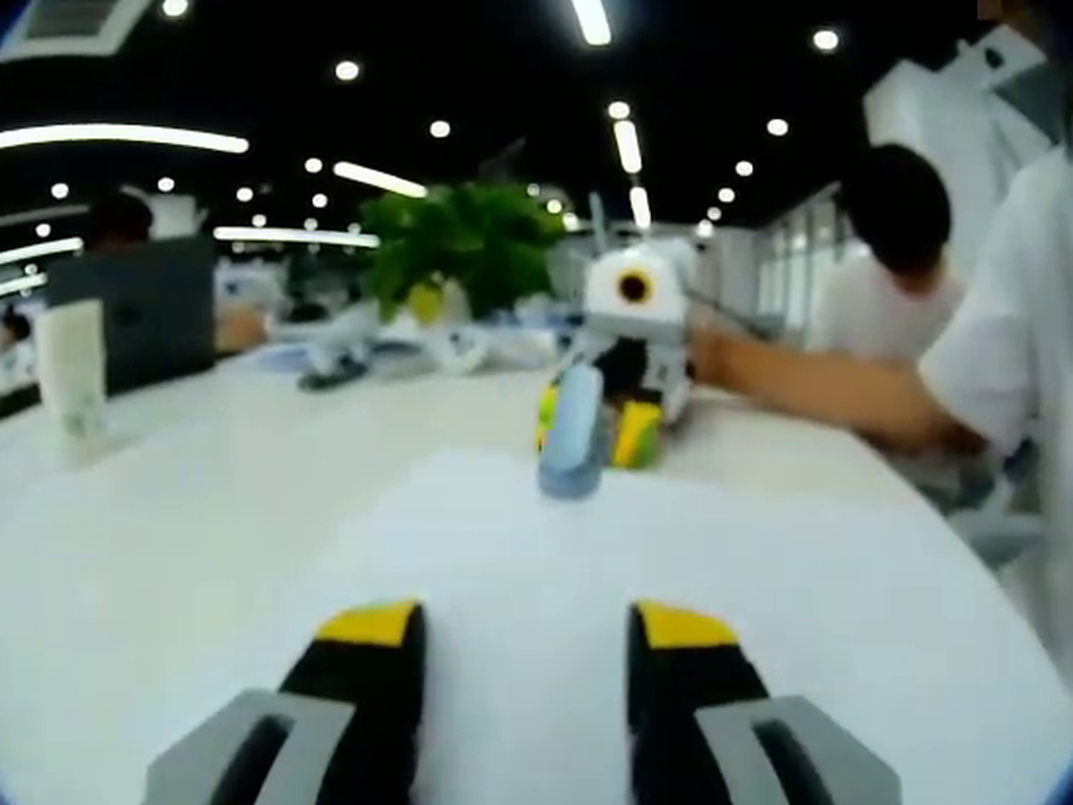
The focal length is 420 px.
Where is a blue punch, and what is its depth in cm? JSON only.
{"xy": [577, 442], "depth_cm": 19.4}
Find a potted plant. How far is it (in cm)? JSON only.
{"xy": [473, 241], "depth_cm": 46.5}
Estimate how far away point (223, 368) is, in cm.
58.0
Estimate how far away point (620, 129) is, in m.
3.550
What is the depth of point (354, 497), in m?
0.193
